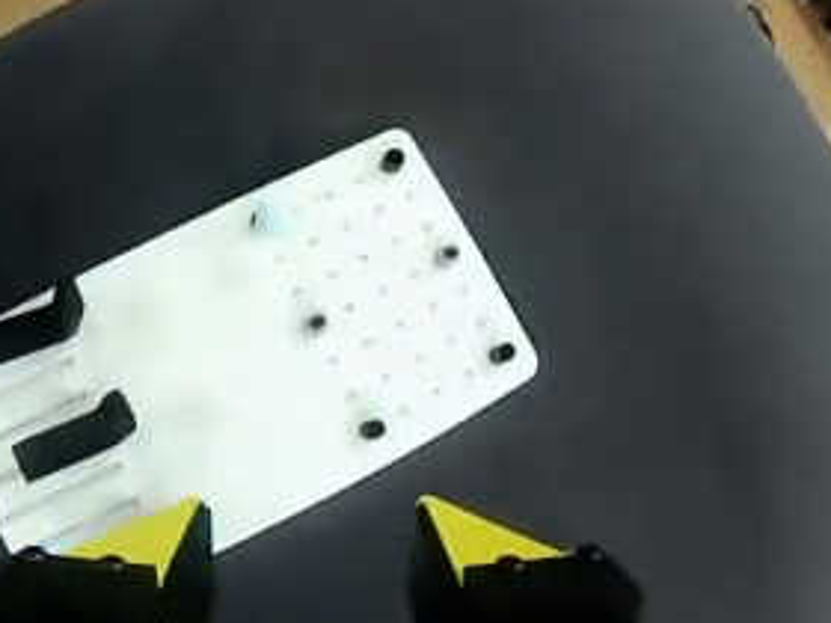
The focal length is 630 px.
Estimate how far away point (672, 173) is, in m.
0.38
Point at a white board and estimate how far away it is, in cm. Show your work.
Position in the image: (319, 315)
Edge pixels: (163, 234), (300, 508)
Size in pixels = sqrt((300 - 163)^2 + (508 - 234)^2) = 306 px
Real size ≈ 15.8 cm
Distance = focal length * real size / size in pixels = 630 * 15.8 / 306 = 32.5 cm
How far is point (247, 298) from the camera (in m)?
0.32
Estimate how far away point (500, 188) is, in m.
0.36
